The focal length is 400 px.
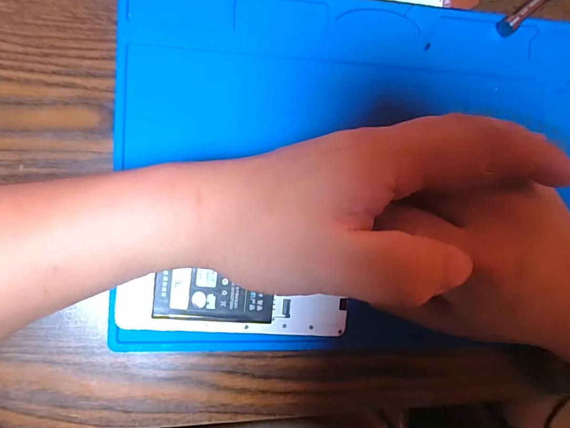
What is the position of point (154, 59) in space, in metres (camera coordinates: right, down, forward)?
(-0.080, -0.095, 0.241)

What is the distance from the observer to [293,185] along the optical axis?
0.502ft

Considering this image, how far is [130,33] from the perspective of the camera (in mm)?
238

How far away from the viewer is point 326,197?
5.79 inches

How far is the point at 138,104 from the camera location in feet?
0.791

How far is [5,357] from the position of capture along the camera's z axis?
0.237 meters

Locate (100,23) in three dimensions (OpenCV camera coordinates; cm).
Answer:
(-11.2, -11.5, 23.7)

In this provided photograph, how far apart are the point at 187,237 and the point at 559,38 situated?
0.294 m

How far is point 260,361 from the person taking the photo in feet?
0.849

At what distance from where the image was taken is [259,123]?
0.829 ft

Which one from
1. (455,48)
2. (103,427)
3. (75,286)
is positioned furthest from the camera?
(455,48)

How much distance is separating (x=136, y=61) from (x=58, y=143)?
68 mm

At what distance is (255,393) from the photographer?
0.849 ft

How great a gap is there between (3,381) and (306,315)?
0.184m

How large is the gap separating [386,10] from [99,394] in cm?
30.4

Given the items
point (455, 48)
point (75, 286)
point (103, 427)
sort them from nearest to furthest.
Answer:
point (75, 286)
point (103, 427)
point (455, 48)

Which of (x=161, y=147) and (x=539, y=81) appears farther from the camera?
(x=539, y=81)

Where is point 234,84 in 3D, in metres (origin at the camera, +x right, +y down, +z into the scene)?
(-0.032, -0.082, 0.249)

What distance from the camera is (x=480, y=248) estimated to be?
0.524 feet

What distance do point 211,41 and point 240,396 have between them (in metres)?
0.227

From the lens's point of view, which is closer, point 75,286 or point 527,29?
point 75,286
